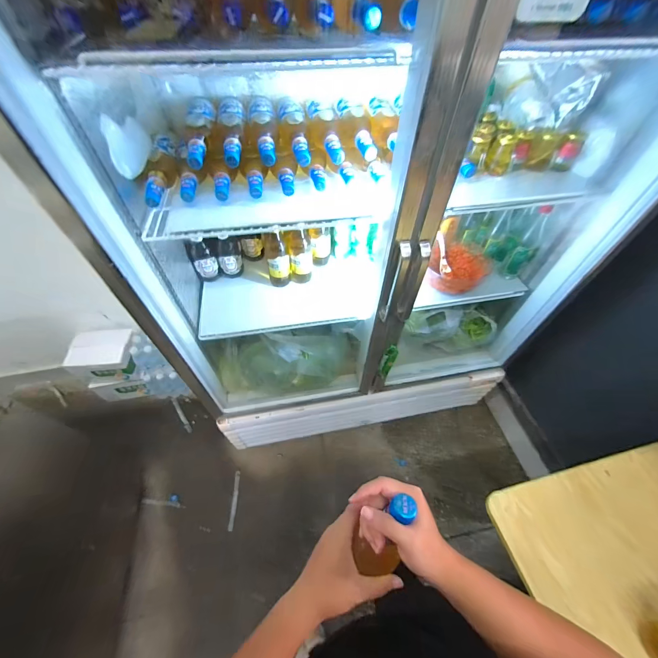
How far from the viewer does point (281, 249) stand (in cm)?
88.6

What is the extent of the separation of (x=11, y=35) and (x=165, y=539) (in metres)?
1.481

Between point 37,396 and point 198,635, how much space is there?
1196mm

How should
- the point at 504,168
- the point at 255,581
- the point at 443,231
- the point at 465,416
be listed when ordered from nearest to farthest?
the point at 504,168 < the point at 443,231 < the point at 255,581 < the point at 465,416

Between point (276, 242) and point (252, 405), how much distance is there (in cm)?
57.6

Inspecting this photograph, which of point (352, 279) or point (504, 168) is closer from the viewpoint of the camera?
point (504, 168)

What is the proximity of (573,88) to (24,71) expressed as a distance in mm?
988

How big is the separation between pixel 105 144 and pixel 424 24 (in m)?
0.552

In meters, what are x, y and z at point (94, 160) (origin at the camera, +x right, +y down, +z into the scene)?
(-0.384, -0.277, 0.484)

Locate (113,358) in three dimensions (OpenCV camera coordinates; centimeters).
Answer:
(-112.3, 15.4, 153.7)

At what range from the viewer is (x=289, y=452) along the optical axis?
4.594 feet

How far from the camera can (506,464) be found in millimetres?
1384

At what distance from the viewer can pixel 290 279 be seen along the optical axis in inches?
39.75

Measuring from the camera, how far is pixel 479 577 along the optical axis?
321mm

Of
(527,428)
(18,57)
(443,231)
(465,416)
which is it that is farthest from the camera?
(465,416)

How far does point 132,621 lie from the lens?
1034 millimetres

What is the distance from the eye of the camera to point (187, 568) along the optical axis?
3.711 ft

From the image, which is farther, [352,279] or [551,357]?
[551,357]

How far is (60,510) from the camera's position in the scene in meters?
0.815

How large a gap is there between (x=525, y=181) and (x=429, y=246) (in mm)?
443

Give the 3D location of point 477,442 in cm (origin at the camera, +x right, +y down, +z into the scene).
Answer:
(71.1, 54.5, 141.4)

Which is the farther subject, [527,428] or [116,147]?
[527,428]

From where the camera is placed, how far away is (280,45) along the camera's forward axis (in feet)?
1.800
